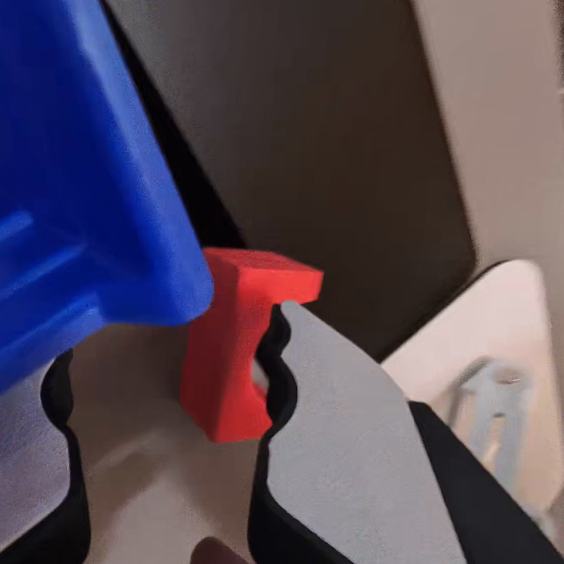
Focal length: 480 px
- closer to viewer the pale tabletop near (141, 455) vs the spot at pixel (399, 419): the spot at pixel (399, 419)
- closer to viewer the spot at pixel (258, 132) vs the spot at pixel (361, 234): the spot at pixel (258, 132)
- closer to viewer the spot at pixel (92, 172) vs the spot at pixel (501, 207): the spot at pixel (92, 172)
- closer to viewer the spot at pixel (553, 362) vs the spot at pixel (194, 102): the spot at pixel (194, 102)
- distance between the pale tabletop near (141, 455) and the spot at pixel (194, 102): 128 mm
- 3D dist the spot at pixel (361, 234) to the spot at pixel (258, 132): 64 mm
